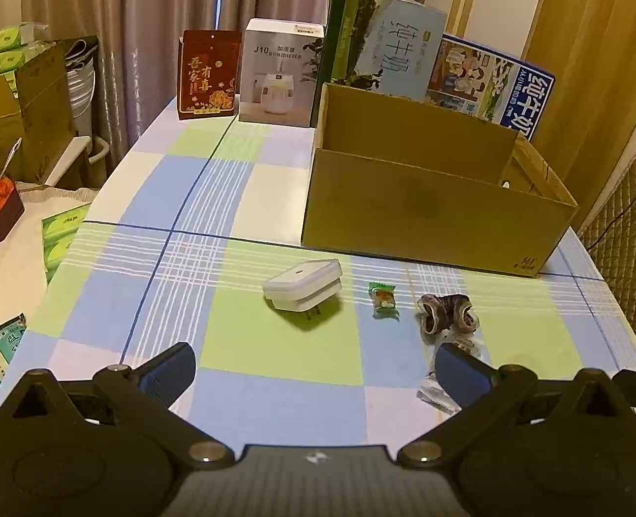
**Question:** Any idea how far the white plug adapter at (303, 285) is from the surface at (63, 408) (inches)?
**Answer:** 10.4 inches

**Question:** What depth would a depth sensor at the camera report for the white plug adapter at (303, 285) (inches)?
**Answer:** 12.8 inches

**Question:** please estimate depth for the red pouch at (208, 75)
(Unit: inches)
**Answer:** 22.9 inches

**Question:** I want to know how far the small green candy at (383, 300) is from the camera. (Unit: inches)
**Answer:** 15.2 inches

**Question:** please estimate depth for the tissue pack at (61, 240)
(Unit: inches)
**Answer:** 23.6 inches

